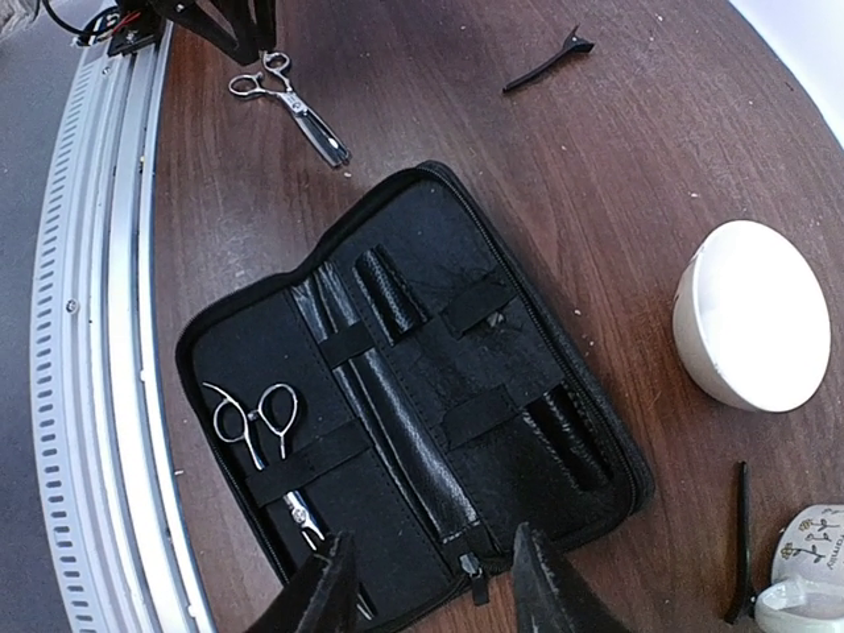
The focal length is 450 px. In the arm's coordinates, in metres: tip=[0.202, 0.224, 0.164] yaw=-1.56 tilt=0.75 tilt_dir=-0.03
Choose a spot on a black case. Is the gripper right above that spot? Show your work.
Black case: pixel (455, 422)
Going straight down, the gripper lands at: (425, 503)
Offset right in the picture: about 0.015 m
Offset up in the picture: about 0.043 m
Picture right, in the arm's axes = (cos(yaw), sin(yaw)) = (cos(-1.56), sin(-1.56)) = (0.011, -1.000)
Picture up, in the arm's axes = (-sin(yaw), cos(yaw)) = (1.000, 0.011)
Move = offset right * picture right + offset up * picture up = 0.015 * (0.011, -1.000) + 0.043 * (1.000, 0.011) = (0.043, -0.015) m
Target = tip + move = (0.202, 0.224) + (0.043, -0.015) = (0.245, 0.209) m
Length of the move = sqrt(0.043^2 + (-0.015)^2) = 0.046 m
Lined up (within 0.02 m)? 0.046 >= 0.02, so no
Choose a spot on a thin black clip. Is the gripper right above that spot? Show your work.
Thin black clip: pixel (575, 45)
Going straight down, the gripper lands at: (425, 503)
Offset right in the picture: about 0.141 m
Offset up in the picture: about 0.361 m
Picture right, in the arm's axes = (cos(yaw), sin(yaw)) = (cos(-1.56), sin(-1.56)) = (0.011, -1.000)
Picture up, in the arm's axes = (-sin(yaw), cos(yaw)) = (1.000, 0.011)
Move = offset right * picture right + offset up * picture up = 0.141 * (0.011, -1.000) + 0.361 * (1.000, 0.011) = (0.363, -0.137) m
Target = tip + move = (0.202, 0.224) + (0.363, -0.137) = (0.565, 0.087) m
Length of the move = sqrt(0.363^2 + (-0.137)^2) = 0.388 m
Lined up (within 0.02 m)? 0.388 >= 0.02, so no
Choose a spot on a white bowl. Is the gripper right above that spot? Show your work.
White bowl: pixel (752, 313)
Going straight down, the gripper lands at: (425, 503)
Offset right in the picture: about 0.225 m
Offset up in the picture: about 0.101 m
Picture right, in the arm's axes = (cos(yaw), sin(yaw)) = (cos(-1.56), sin(-1.56)) = (0.011, -1.000)
Picture up, in the arm's axes = (-sin(yaw), cos(yaw)) = (1.000, 0.011)
Move = offset right * picture right + offset up * picture up = 0.225 * (0.011, -1.000) + 0.101 * (1.000, 0.011) = (0.103, -0.224) m
Target = tip + move = (0.202, 0.224) + (0.103, -0.224) = (0.305, 0.000) m
Length of the move = sqrt(0.103^2 + (-0.224)^2) = 0.247 m
Lined up (within 0.02 m)? 0.247 >= 0.02, so no
